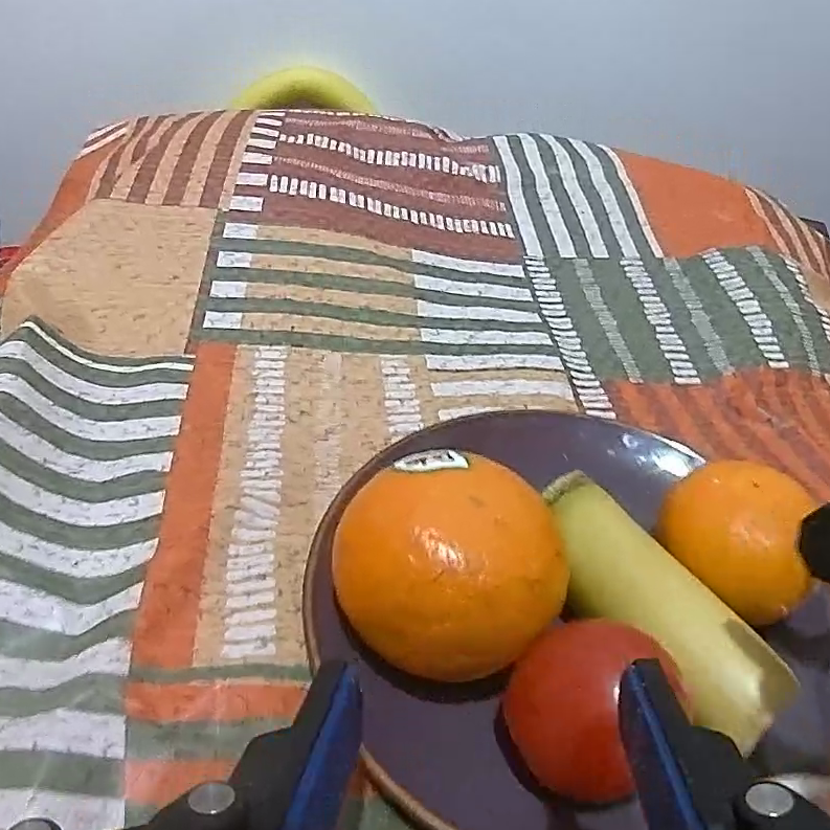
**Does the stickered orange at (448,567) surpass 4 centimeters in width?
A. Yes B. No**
A.

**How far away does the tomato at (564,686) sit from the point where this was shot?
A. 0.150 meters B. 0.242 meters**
A.

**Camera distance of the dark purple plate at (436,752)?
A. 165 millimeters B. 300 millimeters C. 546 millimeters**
A.

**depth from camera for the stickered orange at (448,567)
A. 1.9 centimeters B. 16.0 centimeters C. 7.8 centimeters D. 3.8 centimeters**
B.

